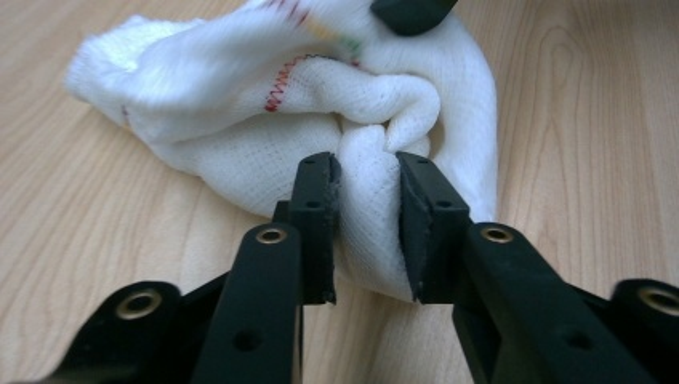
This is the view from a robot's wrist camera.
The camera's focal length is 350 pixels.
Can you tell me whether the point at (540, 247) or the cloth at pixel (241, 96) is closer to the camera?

the cloth at pixel (241, 96)

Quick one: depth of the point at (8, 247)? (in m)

0.12 m

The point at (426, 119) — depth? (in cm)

9 cm

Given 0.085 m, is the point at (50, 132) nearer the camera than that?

nope

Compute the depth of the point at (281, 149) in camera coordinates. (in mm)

99 mm

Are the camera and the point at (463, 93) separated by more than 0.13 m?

nope

